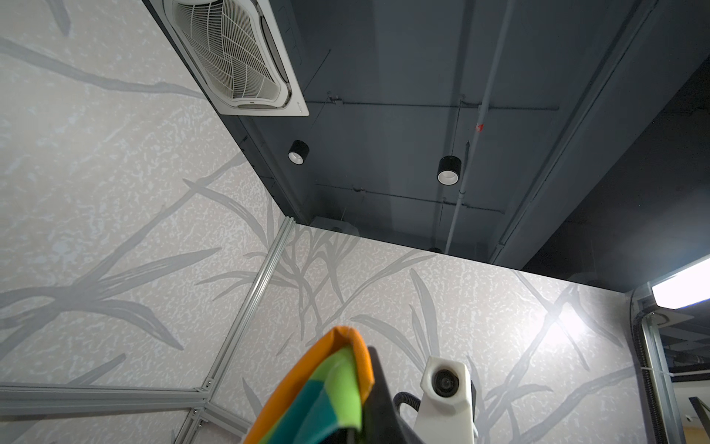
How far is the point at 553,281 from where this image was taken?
2.288 feet

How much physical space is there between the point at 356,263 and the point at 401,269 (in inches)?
5.90

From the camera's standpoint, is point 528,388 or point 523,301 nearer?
point 528,388

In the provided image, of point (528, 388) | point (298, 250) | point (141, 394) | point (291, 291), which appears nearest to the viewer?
point (141, 394)

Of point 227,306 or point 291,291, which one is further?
point 291,291

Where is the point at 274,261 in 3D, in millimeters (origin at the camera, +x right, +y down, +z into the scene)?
(-281, 132, 881)

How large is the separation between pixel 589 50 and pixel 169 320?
108.28 inches

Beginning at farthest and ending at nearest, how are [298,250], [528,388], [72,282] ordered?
[298,250] → [528,388] → [72,282]

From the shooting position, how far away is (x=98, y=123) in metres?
0.406

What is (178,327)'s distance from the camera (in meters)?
0.602

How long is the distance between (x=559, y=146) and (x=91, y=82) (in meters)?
2.716

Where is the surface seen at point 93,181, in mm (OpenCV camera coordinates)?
(-431, -61, 411)

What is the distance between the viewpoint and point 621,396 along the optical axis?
55.6 cm

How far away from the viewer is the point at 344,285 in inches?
31.63

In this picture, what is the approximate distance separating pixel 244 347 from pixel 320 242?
0.387 m

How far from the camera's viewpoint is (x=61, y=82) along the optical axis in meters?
0.360

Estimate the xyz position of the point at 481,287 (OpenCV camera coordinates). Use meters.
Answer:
(0.369, 0.179, 0.724)

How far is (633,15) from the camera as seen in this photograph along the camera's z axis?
1411 mm

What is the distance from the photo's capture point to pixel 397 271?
792mm

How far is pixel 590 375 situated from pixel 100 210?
3.486 ft

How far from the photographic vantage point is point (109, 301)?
46.0 centimetres

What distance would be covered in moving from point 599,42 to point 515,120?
0.722 meters

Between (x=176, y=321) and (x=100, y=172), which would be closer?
(x=100, y=172)
